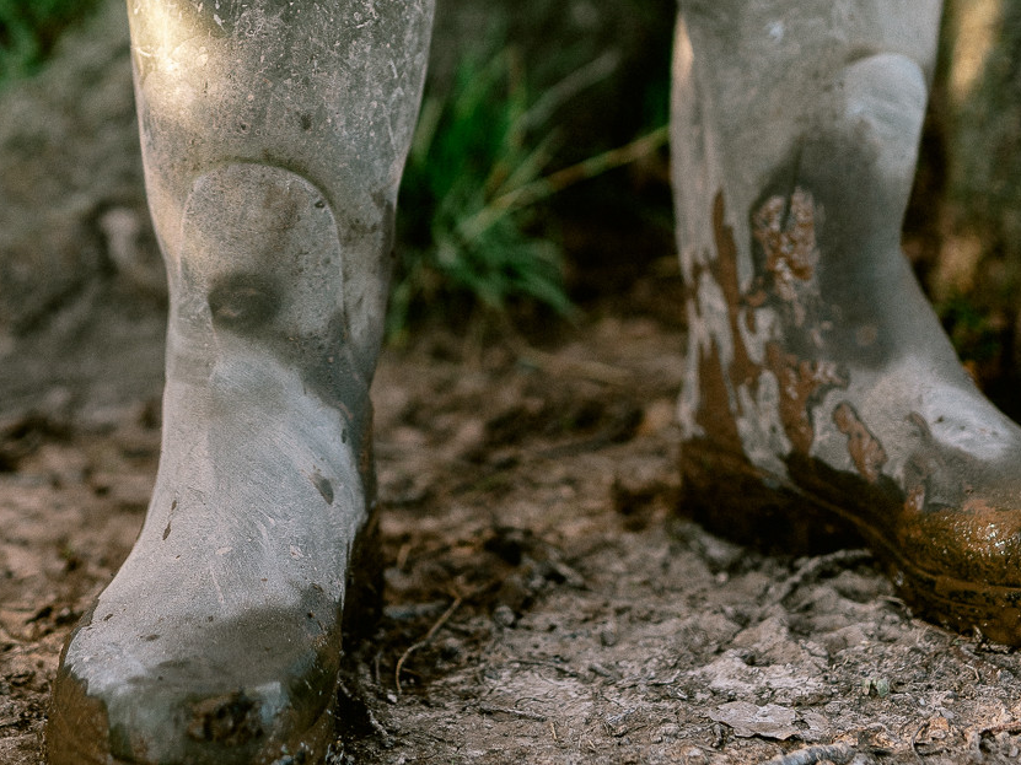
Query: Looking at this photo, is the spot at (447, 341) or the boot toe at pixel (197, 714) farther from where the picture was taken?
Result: spot at (447, 341)
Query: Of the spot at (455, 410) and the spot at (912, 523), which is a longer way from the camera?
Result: spot at (455, 410)
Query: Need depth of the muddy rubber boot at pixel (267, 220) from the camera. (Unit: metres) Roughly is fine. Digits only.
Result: 1.01
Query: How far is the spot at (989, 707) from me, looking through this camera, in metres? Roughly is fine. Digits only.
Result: 0.98
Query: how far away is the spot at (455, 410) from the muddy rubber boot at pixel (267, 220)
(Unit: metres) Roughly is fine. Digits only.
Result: 0.42
